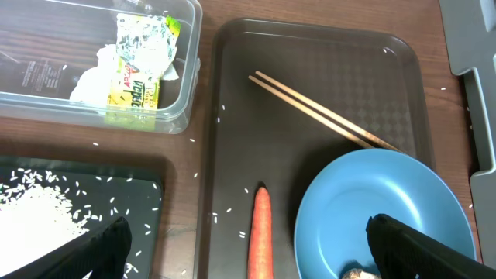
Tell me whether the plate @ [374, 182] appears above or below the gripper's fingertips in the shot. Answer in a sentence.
The plate @ [374, 182] appears above the gripper's fingertips in the shot.
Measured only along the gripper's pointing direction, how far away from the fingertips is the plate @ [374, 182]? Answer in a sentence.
Along where the gripper points, the separation between its tips and the plate @ [374, 182] is 18.7 centimeters.
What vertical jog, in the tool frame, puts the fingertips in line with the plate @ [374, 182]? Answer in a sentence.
In the gripper frame, the vertical correction needed to align with the plate @ [374, 182] is 11.3 centimeters down.
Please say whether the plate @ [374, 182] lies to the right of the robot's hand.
Yes
